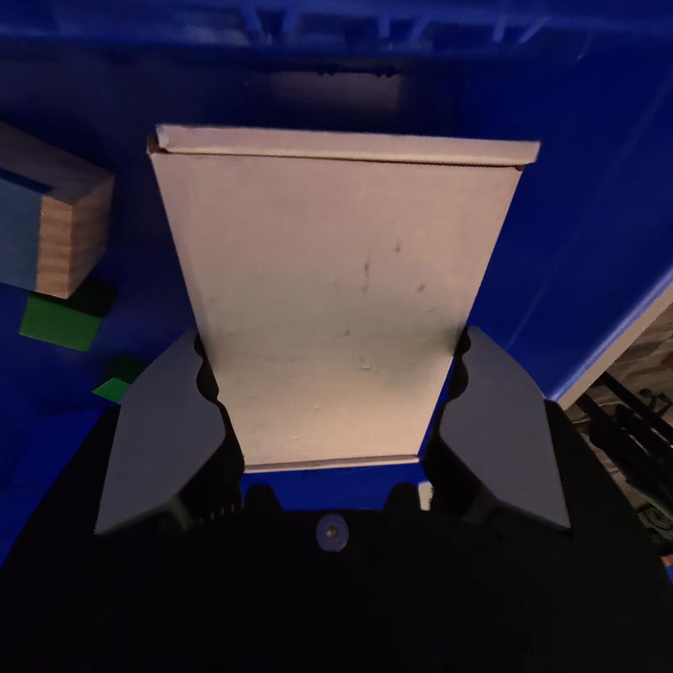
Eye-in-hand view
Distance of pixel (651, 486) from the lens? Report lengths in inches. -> 63.0 in
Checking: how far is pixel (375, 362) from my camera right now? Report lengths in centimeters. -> 12.2 cm
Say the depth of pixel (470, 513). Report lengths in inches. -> 2.5 in
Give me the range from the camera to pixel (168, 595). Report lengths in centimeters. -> 4.3 cm
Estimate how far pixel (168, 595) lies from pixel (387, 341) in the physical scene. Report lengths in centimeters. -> 9.4 cm
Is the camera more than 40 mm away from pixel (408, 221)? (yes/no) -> Yes
